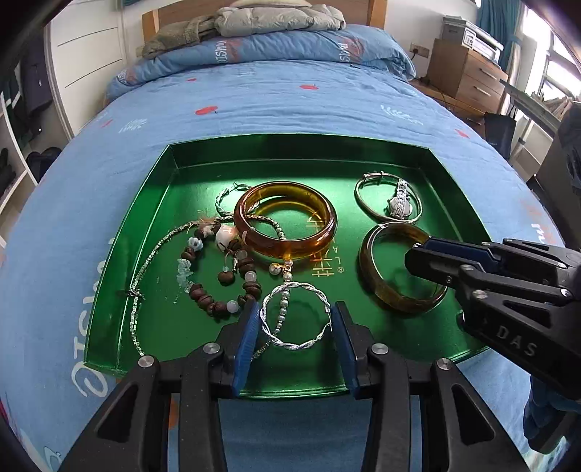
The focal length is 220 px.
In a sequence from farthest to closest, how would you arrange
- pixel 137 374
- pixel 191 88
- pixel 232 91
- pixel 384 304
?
pixel 191 88 → pixel 232 91 → pixel 384 304 → pixel 137 374

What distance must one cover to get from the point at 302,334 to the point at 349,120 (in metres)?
0.333

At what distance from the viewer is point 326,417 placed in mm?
100

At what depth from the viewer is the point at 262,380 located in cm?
11.1

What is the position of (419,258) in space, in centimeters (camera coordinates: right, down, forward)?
(7.8, 0.7, 12.6)

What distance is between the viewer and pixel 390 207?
0.185m

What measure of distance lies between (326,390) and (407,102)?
2.125 ft

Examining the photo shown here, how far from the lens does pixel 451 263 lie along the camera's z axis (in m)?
0.106

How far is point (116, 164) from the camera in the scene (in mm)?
243

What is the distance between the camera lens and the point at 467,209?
0.166 metres

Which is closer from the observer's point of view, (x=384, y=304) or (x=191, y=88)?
(x=384, y=304)

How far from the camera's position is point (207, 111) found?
0.329 m

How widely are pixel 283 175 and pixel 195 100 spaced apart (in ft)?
1.231

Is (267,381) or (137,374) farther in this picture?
(267,381)

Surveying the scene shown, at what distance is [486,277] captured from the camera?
0.249 ft

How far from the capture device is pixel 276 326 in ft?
0.422

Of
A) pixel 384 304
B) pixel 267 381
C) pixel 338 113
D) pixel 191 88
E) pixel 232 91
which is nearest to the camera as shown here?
pixel 267 381

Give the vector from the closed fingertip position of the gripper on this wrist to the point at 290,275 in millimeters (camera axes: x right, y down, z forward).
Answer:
(-3, -17, 15)

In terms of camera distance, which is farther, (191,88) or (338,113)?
(191,88)

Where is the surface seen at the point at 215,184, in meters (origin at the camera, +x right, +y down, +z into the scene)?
(-0.078, -0.061, 0.203)

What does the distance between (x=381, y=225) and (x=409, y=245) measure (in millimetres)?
32

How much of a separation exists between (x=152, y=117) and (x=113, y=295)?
42.7 centimetres

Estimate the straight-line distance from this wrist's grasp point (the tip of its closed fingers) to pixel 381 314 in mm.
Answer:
59

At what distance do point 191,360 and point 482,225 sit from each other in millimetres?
228

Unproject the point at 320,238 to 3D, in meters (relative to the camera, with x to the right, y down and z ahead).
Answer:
(0.017, -0.006, 0.152)

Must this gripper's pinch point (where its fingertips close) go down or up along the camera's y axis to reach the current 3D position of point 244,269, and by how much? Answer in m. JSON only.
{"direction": "up", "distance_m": 0.020}

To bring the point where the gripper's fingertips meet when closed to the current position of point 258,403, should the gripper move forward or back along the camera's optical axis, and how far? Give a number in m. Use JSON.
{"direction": "back", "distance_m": 0.027}
